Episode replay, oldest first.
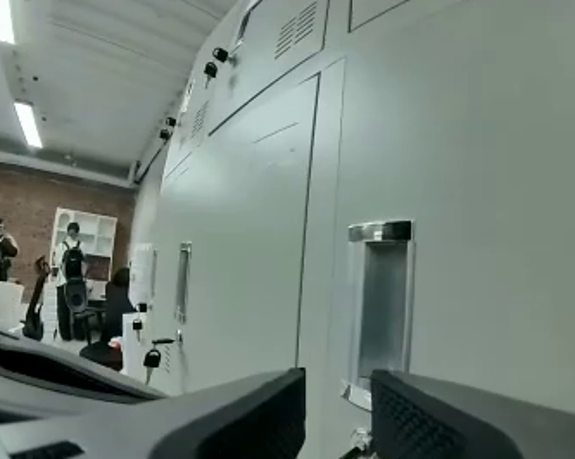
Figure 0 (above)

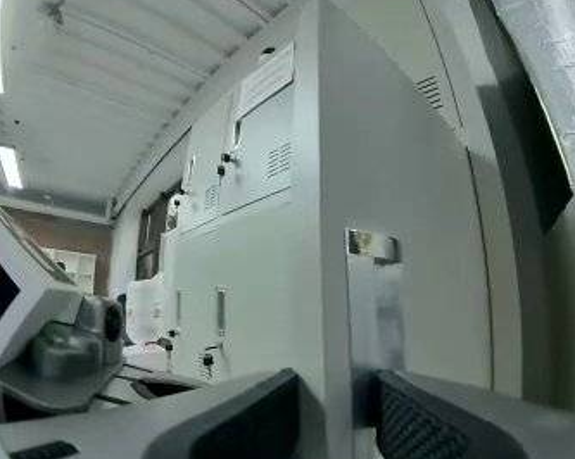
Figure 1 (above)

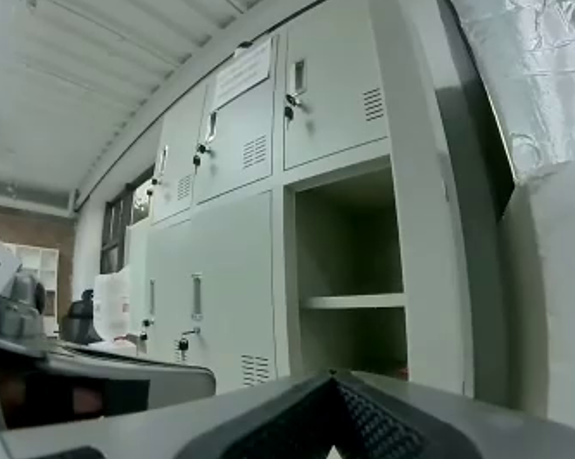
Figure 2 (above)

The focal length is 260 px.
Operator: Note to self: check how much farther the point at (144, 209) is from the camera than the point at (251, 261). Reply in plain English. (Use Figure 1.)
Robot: The difference in camera distance, the point at (144, 209) minus the point at (251, 261), is 365.2 cm.
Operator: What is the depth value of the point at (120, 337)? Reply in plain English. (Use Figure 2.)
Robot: Seen from the camera, the point at (120, 337) lies at a depth of 164.3 cm.
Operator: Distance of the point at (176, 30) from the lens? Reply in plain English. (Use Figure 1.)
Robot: From where the picture was taken, the point at (176, 30) is about 164.8 cm away.
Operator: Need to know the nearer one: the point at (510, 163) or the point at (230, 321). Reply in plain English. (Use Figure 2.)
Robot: Of the point at (510, 163) and the point at (230, 321), the one in front from the camera's view is the point at (510, 163).
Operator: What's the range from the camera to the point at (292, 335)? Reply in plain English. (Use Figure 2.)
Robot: From the look of it, the point at (292, 335) is 44.6 cm from the camera.
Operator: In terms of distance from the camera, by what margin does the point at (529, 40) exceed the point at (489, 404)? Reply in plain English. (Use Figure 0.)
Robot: The additional distance from the camera to the point at (529, 40), beyond the point at (489, 404), is 2.7 cm.
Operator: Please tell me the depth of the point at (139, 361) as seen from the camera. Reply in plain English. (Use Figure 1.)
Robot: The point at (139, 361) appears at a camera distance of 158.0 cm.
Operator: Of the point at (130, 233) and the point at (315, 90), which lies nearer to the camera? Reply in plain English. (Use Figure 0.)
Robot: Out of the point at (130, 233) and the point at (315, 90), closest to the camera is the point at (315, 90).
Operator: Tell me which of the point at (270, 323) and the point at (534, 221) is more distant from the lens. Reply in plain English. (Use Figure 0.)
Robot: Comparing the point at (270, 323) with the point at (534, 221), the object at greater depth is the point at (270, 323).
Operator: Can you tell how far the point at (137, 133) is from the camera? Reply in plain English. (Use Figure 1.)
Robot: The z-distance from the camera to the point at (137, 133) is 280.6 cm.
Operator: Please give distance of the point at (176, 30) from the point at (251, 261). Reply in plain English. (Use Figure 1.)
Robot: The 3D distance between the point at (176, 30) and the point at (251, 261) comes to 201.9 cm.
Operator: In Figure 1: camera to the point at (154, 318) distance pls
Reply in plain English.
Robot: From the lens, the point at (154, 318) is about 178.3 cm away.
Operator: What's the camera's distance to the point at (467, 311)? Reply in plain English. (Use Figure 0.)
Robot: The point at (467, 311) sits 9.7 cm from the camera.
